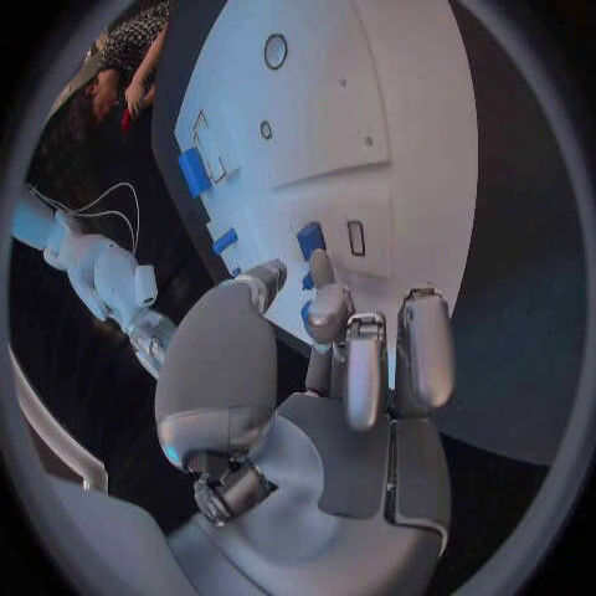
What's the camera's distance to point (191, 153)? Tell me briefly.
About 18.4cm from the camera.
What's the camera's distance to point (273, 184)? Tell me briefly.
About 14.0cm from the camera.
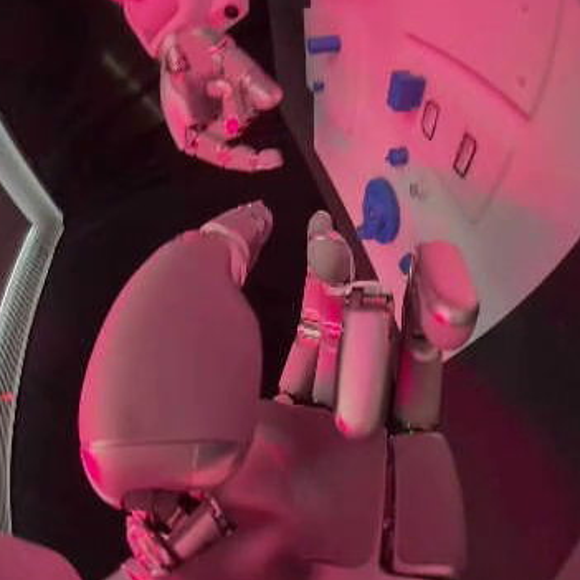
What's the camera's distance to point (400, 235)? Tell me briefly.
About 22.5cm from the camera.
What's the camera's distance to point (408, 171)? Tell me briefly.
About 18.0cm from the camera.
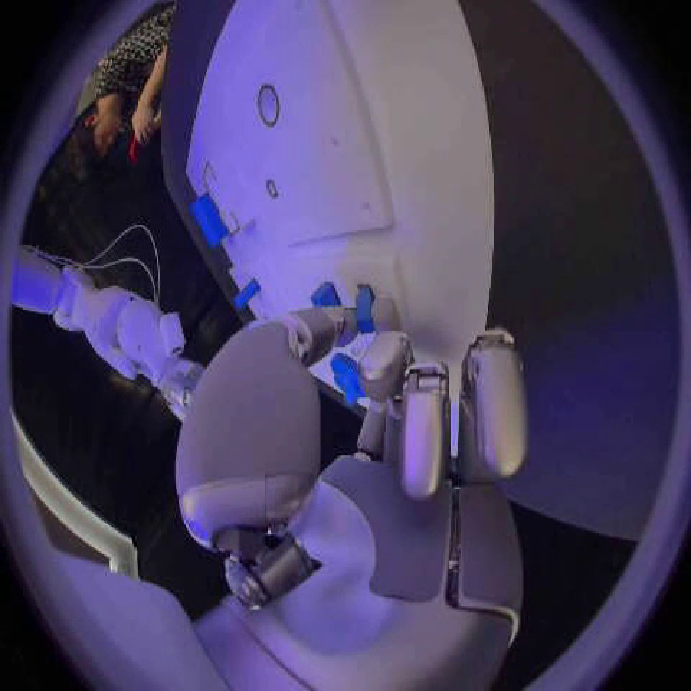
What's the camera's distance to point (390, 202)? Tell me briefly.
About 8.9cm from the camera.
What's the camera's distance to point (200, 172)? Tell me briefly.
About 19.0cm from the camera.
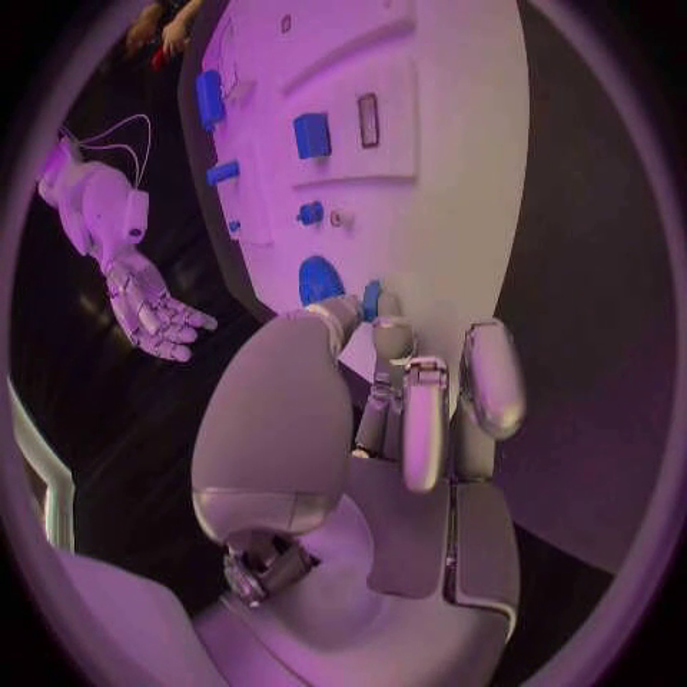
What's the camera's distance to point (484, 186)? Tell me briefly.
About 6.5cm from the camera.
What's the camera's distance to point (234, 229)? Tell me briefly.
About 23.6cm from the camera.
